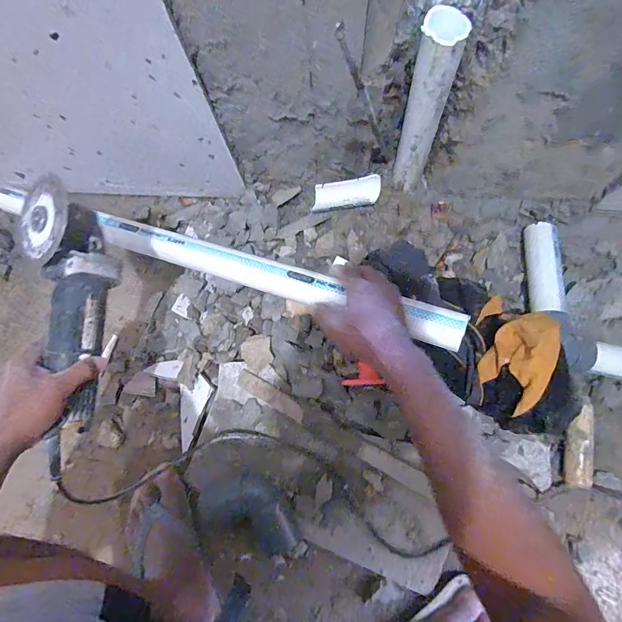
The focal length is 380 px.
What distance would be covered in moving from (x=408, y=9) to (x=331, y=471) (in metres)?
0.577

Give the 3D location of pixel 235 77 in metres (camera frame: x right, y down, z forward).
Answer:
(-0.093, -0.287, 0.466)

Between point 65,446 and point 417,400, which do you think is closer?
point 417,400

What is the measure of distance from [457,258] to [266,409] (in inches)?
15.27

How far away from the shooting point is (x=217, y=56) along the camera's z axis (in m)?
0.436

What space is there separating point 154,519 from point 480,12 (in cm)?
75.3

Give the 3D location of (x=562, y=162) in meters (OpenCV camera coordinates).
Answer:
(0.380, -0.224, 0.572)

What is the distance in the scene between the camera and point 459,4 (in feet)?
1.319

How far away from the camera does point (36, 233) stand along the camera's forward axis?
1.397 ft

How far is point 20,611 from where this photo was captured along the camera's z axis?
9.11 inches

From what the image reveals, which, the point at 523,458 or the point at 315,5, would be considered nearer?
the point at 315,5

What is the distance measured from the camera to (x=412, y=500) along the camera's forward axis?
1.785 ft

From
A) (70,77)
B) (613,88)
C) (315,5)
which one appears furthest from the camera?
(70,77)

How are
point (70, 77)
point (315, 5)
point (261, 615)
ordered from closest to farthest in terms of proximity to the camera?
1. point (315, 5)
2. point (70, 77)
3. point (261, 615)

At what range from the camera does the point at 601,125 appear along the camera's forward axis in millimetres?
493

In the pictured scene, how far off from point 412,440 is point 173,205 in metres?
0.589

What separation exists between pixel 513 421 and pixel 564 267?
11.74 inches

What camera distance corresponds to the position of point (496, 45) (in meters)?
0.411

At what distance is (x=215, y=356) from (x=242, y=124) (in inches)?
13.73

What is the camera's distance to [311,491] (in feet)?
1.846

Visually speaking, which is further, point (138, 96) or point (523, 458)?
point (523, 458)

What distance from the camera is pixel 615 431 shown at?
22.79 inches

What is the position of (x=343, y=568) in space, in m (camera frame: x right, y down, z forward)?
(0.048, 0.373, 0.554)
